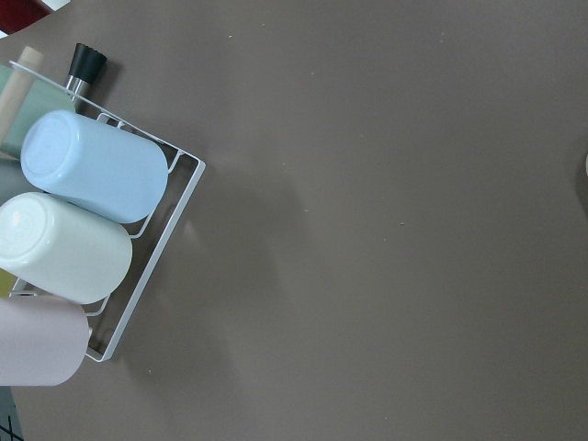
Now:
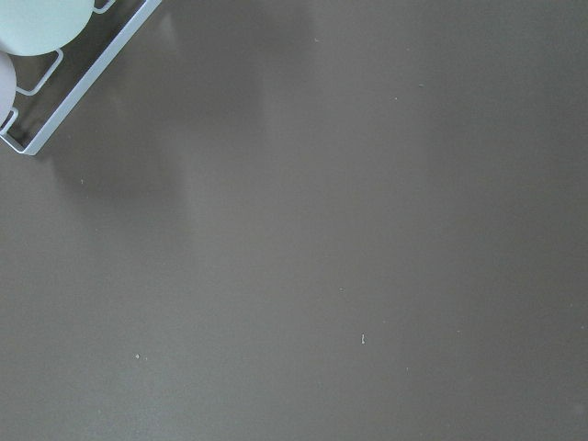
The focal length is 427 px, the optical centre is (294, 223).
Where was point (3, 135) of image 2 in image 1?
[85, 351]
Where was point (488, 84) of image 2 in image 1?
[459, 206]
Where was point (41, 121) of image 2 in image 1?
[110, 330]
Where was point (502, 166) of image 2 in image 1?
[496, 273]
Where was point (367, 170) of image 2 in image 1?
[378, 306]
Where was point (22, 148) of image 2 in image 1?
[100, 356]
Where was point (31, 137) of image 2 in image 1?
[105, 344]
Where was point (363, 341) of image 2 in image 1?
out of view
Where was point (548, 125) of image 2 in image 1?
[525, 227]
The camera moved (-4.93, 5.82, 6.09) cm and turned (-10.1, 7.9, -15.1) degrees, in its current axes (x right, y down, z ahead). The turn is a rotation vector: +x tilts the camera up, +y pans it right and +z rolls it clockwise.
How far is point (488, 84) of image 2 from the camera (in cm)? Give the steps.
In image 1: (459, 206)
Lens distortion: small
Corrected for the turn = (459, 206) rotated by (10.1, -7.9, 15.1) degrees = (405, 168)
Disparity in y = 168 − 84 = 84 px
Pixels from centre = 168 − 223 = -55 px
Depth = (focal length × move down − pixels from centre × move ahead) / disparity = (427 × 5.82 − (-55) × 6.09) / 84 = (2485.14 − (-334.95)) / 84 = 2820.09 / 84 = 33.6 cm
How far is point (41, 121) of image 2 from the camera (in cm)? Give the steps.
In image 1: (110, 330)
Lens distortion: small
Corrected for the turn = (110, 330) rotated by (10.1, -7.9, 15.1) degrees = (27, 196)
Disparity in y = 196 − 121 = 75 px
Pixels from centre = 196 − 223 = -27 px
Depth = (focal length × move down − pixels from centre × move ahead) / disparity = (427 × 5.82 − (-27) × 6.09) / 75 = (2485.14 − (-164.43)) / 75 = 2649.57 / 75 = 35.3 cm
